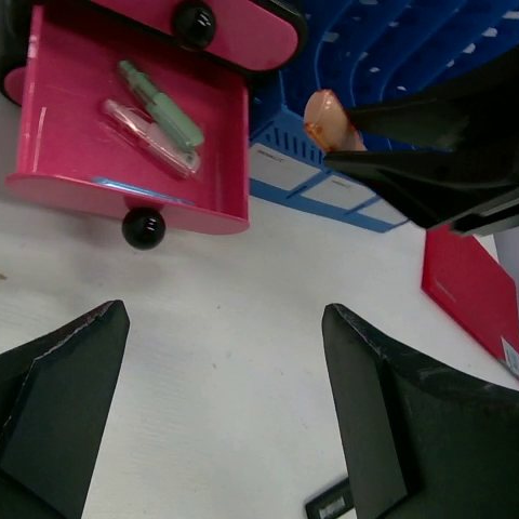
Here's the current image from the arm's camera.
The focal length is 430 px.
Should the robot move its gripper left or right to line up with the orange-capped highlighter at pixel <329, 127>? right
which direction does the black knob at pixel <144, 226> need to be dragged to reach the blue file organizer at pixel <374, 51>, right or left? right
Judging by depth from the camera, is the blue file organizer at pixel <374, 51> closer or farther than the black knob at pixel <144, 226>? farther
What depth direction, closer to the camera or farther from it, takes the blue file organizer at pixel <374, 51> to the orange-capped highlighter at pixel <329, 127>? closer
